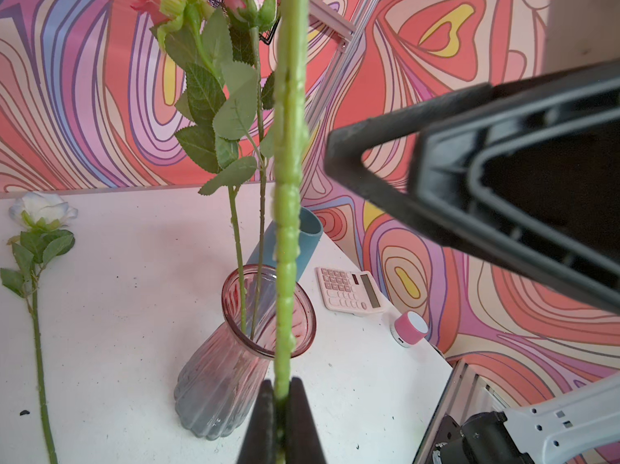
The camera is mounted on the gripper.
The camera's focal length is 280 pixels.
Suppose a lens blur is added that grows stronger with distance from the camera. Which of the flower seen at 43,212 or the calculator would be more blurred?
the calculator

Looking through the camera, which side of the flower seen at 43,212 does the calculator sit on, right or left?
right

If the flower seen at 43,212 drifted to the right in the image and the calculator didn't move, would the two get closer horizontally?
yes

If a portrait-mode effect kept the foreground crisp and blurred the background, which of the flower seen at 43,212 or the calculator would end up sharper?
the flower

